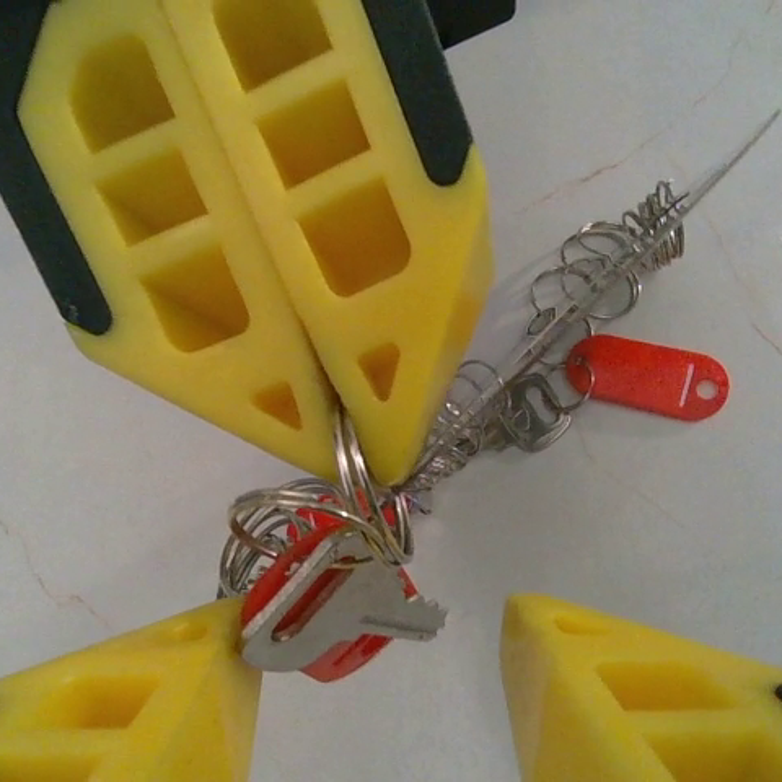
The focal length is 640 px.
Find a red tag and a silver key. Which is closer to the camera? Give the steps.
Red tag: pixel (647, 375), depth ~ 20.3 cm
Silver key: pixel (336, 611), depth ~ 8.5 cm
Compare the depths: 8.5 < 20.3
Closer to the camera: silver key
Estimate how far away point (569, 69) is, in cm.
25.1
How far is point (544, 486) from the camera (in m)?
0.207
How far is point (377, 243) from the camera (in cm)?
7.6
